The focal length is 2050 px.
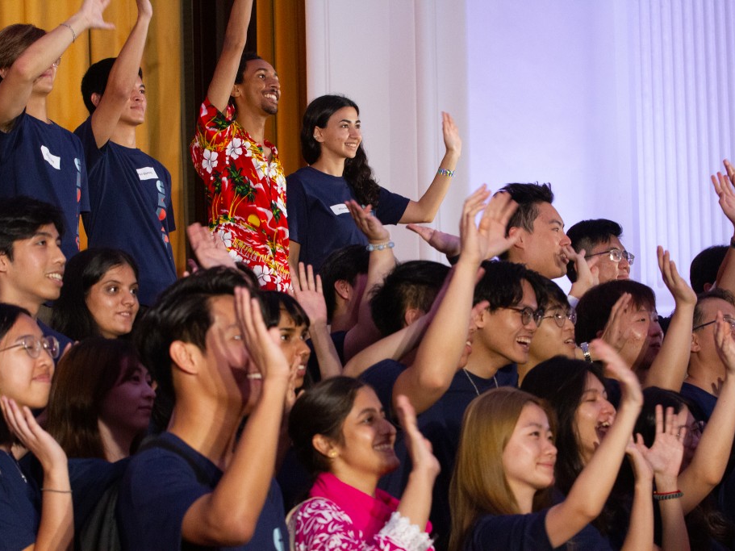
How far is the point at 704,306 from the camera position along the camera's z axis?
6912 millimetres

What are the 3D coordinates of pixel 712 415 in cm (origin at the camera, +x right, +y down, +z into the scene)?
(89, 36, 528)

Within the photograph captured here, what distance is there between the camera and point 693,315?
22.6 feet

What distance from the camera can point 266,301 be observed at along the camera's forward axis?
13.2 feet

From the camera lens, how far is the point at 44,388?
438cm

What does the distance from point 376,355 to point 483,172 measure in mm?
4931

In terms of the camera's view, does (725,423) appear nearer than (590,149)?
Yes

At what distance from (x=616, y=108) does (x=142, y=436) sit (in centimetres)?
640

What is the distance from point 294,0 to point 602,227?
3168 millimetres

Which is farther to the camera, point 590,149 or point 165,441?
point 590,149

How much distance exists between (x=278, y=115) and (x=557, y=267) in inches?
140

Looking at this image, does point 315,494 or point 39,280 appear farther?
point 39,280

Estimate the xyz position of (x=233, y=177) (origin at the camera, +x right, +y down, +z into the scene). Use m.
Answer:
(-0.49, -0.36, 7.48)

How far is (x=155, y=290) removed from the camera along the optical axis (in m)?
6.88

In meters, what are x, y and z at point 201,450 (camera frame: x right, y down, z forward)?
(-0.28, 0.29, 3.43)

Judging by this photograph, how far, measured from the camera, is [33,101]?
674 cm

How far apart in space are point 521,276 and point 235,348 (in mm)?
2382

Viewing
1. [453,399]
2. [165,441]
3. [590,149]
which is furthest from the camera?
[590,149]

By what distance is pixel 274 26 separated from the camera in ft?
35.3

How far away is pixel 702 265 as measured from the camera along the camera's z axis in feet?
28.6

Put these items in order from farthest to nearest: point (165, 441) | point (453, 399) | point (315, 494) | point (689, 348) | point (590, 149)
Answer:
point (590, 149) → point (689, 348) → point (453, 399) → point (315, 494) → point (165, 441)

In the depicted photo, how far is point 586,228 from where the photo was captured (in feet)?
27.4

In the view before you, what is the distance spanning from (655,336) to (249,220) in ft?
5.06
